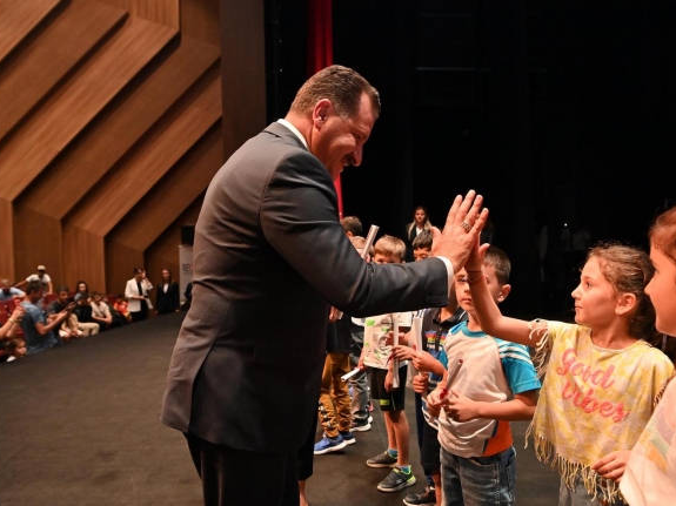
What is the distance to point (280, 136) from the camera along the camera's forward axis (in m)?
1.39

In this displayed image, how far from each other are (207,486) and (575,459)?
821mm

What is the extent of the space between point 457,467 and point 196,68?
1085cm

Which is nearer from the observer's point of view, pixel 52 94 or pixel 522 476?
pixel 522 476

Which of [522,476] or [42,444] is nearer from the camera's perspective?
[522,476]

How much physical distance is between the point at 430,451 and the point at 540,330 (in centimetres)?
110

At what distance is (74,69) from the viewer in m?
11.2

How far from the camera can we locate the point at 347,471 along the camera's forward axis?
327 cm

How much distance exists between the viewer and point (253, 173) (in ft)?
4.23

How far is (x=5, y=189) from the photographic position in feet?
36.0

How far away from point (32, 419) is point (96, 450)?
0.86m

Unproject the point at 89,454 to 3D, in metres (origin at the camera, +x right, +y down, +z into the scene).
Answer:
(-1.31, 1.07, 3.57)

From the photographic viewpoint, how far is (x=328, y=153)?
1.45m

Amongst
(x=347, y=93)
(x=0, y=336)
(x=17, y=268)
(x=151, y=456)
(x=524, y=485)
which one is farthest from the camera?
(x=17, y=268)

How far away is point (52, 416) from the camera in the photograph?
14.1ft

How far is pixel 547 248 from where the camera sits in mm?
9713

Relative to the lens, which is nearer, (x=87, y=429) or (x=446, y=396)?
(x=446, y=396)

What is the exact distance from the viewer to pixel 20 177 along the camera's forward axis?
36.1 ft

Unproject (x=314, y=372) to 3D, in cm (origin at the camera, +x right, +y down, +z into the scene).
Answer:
(-5, 25, 140)

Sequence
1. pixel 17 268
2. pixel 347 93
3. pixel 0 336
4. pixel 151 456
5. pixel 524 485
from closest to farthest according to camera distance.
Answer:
pixel 347 93, pixel 524 485, pixel 151 456, pixel 0 336, pixel 17 268

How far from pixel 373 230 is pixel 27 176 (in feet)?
35.2

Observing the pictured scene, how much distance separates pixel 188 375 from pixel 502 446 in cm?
101

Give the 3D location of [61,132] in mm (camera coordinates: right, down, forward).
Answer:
(-4531, -1986, 11059)
